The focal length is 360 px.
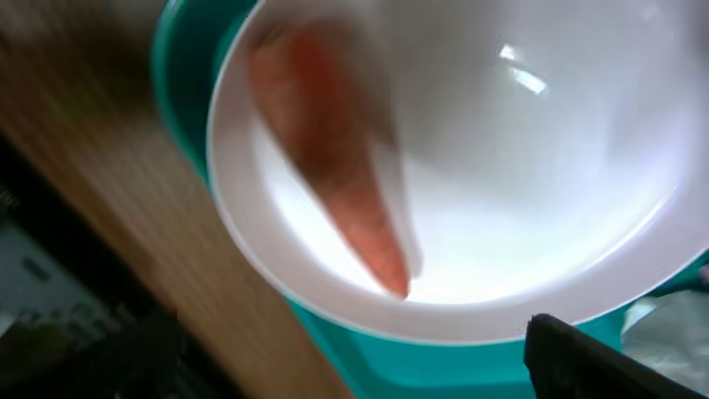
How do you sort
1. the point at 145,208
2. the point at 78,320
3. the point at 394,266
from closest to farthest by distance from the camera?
1. the point at 394,266
2. the point at 145,208
3. the point at 78,320

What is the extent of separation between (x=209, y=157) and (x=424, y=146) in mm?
80

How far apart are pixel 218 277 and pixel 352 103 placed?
140mm

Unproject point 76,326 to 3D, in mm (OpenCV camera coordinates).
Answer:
(-173, 78, 220)

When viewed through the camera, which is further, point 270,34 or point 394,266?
point 394,266

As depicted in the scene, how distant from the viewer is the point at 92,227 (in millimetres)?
191

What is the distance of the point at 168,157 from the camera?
160 mm

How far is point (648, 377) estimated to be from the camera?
62 mm

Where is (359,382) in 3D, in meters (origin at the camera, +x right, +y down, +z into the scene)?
(0.002, 0.124, 0.245)

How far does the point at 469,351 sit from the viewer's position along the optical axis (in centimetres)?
23.1

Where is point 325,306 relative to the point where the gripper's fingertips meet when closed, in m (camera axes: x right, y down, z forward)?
(-0.015, 0.020, 0.086)

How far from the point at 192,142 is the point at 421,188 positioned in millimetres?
92

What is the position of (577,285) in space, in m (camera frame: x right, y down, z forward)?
(0.105, 0.040, 0.169)

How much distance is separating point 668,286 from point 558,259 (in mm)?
57

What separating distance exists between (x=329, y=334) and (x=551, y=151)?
0.154 meters

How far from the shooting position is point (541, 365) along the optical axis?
8.8cm

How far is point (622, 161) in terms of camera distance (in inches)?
5.31

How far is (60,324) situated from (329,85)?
9.05 inches

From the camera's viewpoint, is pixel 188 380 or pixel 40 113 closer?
pixel 40 113

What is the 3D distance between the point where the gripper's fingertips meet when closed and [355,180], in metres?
0.056

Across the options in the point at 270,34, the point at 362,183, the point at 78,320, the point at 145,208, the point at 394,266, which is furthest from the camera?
the point at 78,320

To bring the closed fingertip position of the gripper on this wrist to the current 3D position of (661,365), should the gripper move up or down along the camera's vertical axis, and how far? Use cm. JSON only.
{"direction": "down", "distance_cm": 3.8}

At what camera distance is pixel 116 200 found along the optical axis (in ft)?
0.585

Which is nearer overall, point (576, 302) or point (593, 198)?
point (593, 198)

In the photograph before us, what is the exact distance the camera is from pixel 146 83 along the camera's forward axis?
0.456ft

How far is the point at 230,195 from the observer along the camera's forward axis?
138 millimetres

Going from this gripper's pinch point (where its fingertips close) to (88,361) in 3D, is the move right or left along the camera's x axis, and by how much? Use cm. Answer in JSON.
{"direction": "left", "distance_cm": 4.7}
